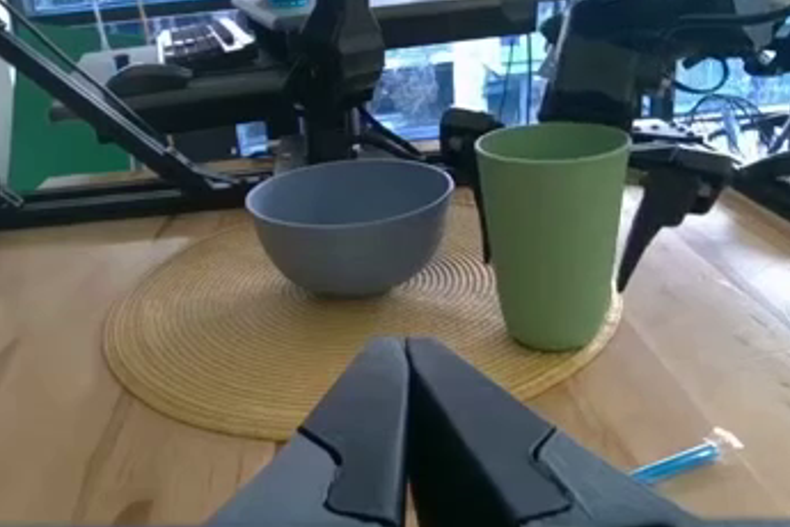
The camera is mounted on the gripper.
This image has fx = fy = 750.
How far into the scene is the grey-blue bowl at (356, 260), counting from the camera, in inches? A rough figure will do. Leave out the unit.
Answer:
19
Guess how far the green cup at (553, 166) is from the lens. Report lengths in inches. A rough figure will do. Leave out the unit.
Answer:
15
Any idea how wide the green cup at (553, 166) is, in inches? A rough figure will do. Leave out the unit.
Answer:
3
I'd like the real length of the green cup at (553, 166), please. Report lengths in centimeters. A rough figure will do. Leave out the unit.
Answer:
13
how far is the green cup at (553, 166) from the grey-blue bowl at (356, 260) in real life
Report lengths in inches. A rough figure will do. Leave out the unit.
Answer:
6
